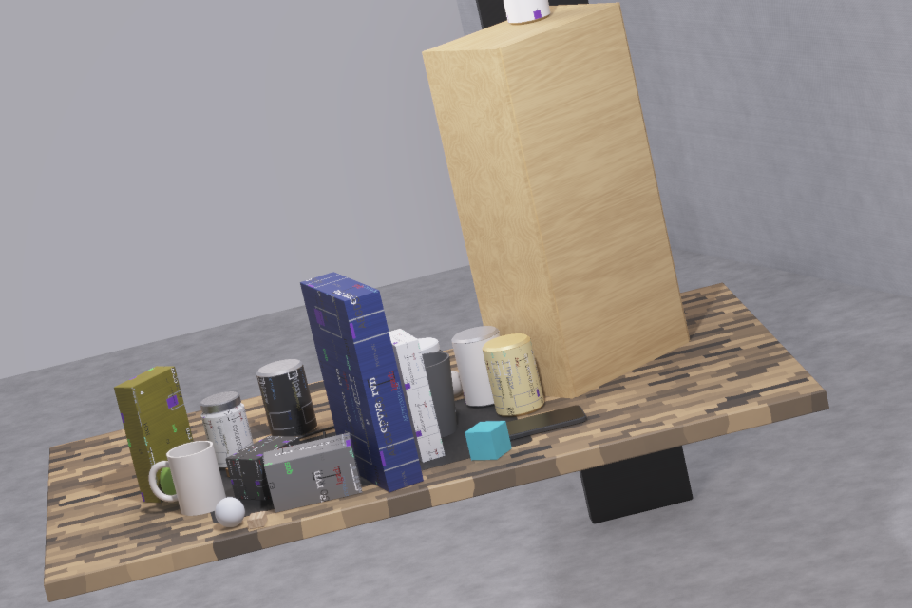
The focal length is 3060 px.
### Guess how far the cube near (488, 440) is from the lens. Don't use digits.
Four hundred thirty-eight centimetres.

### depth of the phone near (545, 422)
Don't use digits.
Four hundred forty-eight centimetres.

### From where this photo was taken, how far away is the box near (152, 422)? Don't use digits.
Four hundred fifty-three centimetres.

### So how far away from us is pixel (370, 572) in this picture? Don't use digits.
Six hundred fifty-nine centimetres.

